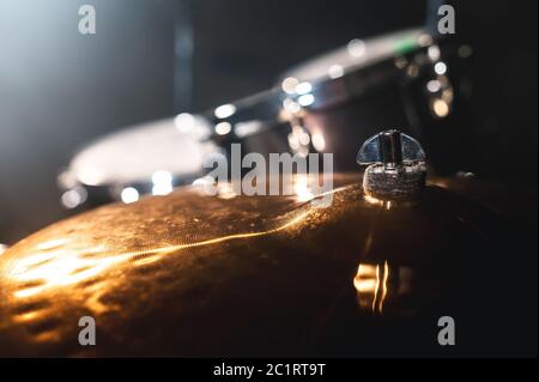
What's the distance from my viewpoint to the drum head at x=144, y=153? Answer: 1.24 metres
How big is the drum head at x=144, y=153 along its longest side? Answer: 0.27 metres
